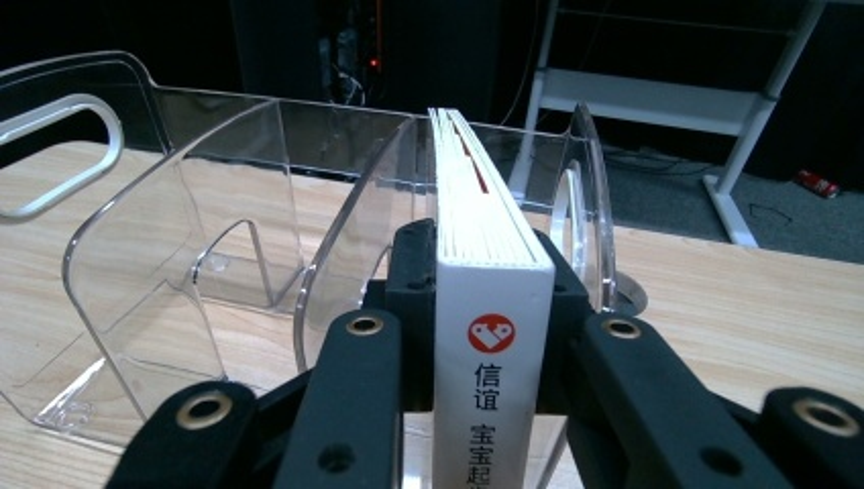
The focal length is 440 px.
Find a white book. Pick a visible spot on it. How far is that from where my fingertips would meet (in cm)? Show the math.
Where the fingertips would meet: at (466, 278), depth ≈ 11.2 cm
White book: at (490, 296), depth ≈ 7.4 cm
Ahead = object depth - fingertip depth = 7.4 - 11.2 = -3.8 cm
Right of the fingertips ≈ 0.1 cm
Down from the fingertips ≈ 0.0 cm
Straight-line distance = √(ahead² + right² + down²) = √((-3.8)² + 0.1² + 0.0²) = 3.8 cm
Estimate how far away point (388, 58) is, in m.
1.506
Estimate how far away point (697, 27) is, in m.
1.433
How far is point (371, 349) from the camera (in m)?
0.068
